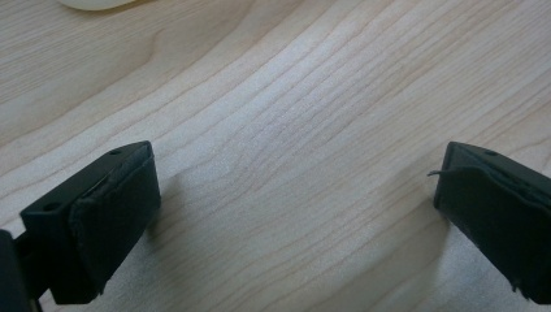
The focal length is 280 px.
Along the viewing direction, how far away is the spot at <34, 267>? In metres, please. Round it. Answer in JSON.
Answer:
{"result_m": 0.05}
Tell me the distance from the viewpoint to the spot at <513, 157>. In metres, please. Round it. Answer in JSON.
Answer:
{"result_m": 0.10}
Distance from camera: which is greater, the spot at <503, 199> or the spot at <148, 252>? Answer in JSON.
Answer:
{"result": "spot at <148, 252>"}
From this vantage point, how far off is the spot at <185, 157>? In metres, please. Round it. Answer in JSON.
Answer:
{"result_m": 0.10}
